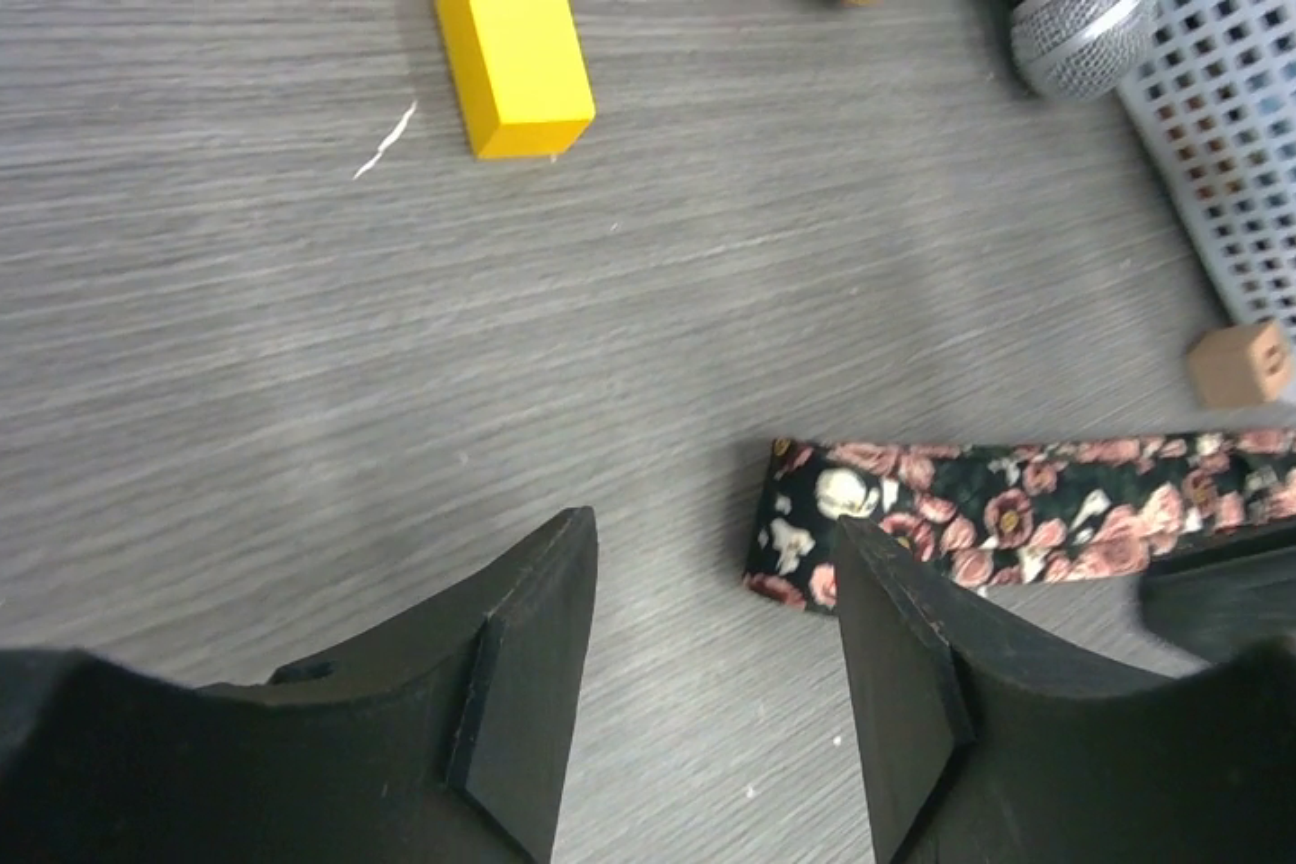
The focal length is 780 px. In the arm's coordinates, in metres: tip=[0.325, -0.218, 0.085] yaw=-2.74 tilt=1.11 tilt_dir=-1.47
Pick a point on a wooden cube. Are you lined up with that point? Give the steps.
Wooden cube: pixel (1242, 359)
Going straight down, the gripper lands at: (578, 535)
Error right in the picture ~ 0.301 m
Error up in the picture ~ 0.082 m
Picture right, in the arm's axes = (cos(yaw), sin(yaw)) = (cos(-2.74), sin(-2.74)) = (-0.920, -0.391)
Picture up, in the arm's axes = (-sin(yaw), cos(yaw)) = (0.391, -0.920)
Move = error right * picture right + error up * picture up = 0.301 * (-0.920, -0.391) + 0.082 * (0.391, -0.920) = (-0.245, -0.193) m
New position = tip + move = (0.325, -0.218) + (-0.245, -0.193) = (0.080, -0.411) m
Length of the move = sqrt((-0.245)**2 + (-0.193)**2) = 0.312 m
Lined up (within 0.02 m)? 0.312 >= 0.02, so no
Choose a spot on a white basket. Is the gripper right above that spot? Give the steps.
White basket: pixel (1284, 125)
Going straight down, the gripper lands at: (578, 535)
Error right in the picture ~ 0.253 m
Error up in the picture ~ 0.159 m
Picture right, in the arm's axes = (cos(yaw), sin(yaw)) = (cos(-2.74), sin(-2.74)) = (-0.920, -0.391)
Picture up, in the arm's axes = (-sin(yaw), cos(yaw)) = (0.391, -0.920)
Move = error right * picture right + error up * picture up = 0.253 * (-0.920, -0.391) + 0.159 * (0.391, -0.920) = (-0.171, -0.245) m
New position = tip + move = (0.325, -0.218) + (-0.171, -0.245) = (0.154, -0.463) m
Length of the move = sqrt((-0.171)**2 + (-0.245)**2) = 0.299 m
Lined up (within 0.02 m)? 0.299 >= 0.02, so no
